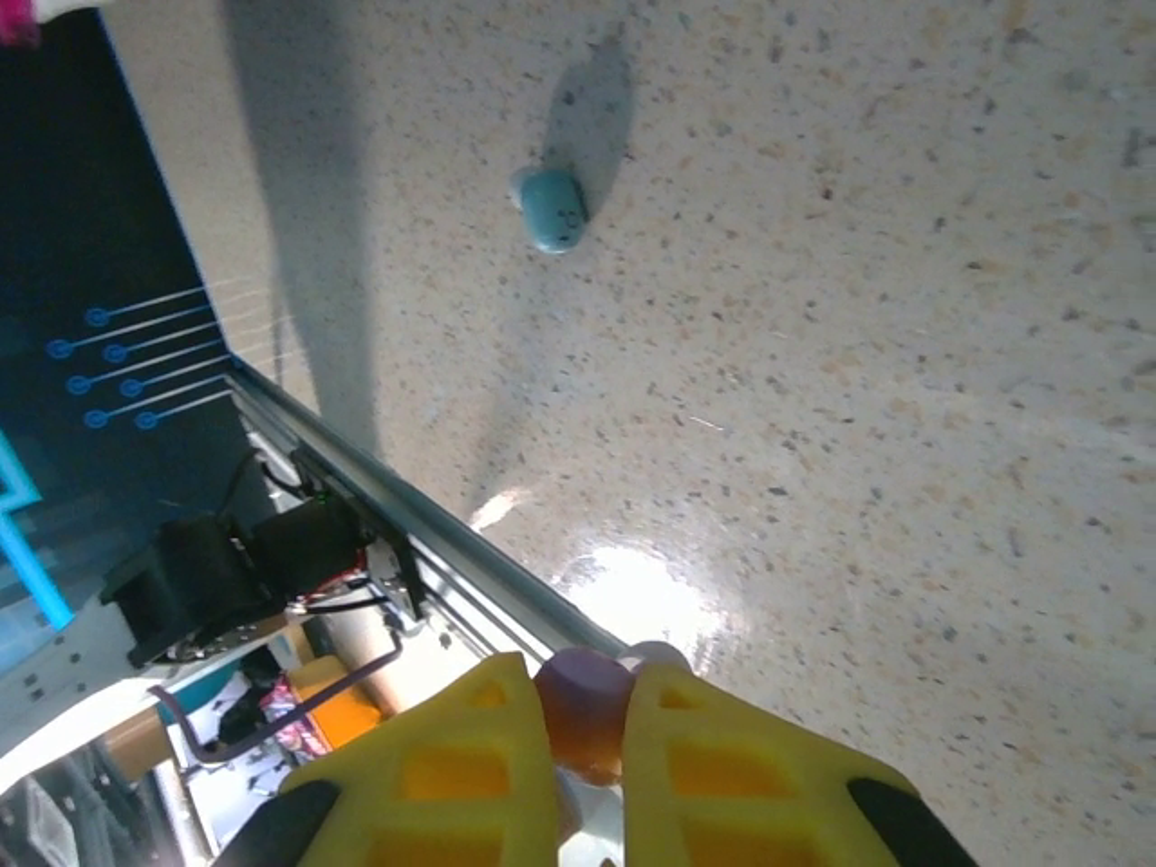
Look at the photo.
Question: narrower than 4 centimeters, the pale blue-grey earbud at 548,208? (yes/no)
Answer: Yes.

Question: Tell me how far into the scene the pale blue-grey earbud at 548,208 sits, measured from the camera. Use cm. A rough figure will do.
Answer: I'd estimate 18 centimeters.

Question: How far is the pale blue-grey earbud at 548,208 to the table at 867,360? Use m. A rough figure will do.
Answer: It comes to 0.09 meters.

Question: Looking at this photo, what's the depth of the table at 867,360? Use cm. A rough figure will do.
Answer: The depth is 14 centimeters.

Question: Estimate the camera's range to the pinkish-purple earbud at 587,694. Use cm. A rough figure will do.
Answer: Around 8 centimeters.

